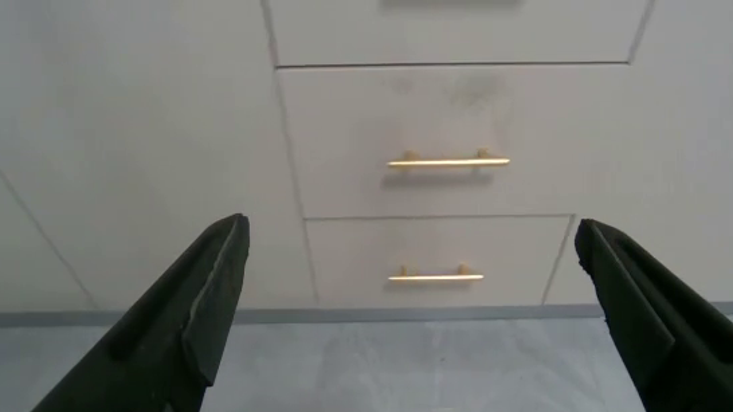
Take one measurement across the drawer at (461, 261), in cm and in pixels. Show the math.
Real size ≈ 39.0 cm
Edges: (313, 263), (554, 260)
Size in pixels = √((554 − 313)² + (263 − 260)²) = 241 px
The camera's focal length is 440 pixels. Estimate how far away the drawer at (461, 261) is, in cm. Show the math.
Distance = focal length × real size / size in pixels = 440 × 39.0 / 241 = 71.2 cm
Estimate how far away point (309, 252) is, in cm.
68.5
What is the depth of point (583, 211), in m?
0.647
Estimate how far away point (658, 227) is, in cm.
68.0
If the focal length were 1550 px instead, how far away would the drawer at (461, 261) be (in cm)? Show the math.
Distance = focal length × real size / size in pixels = 1550 × 39.0 / 241 = 250.8 cm
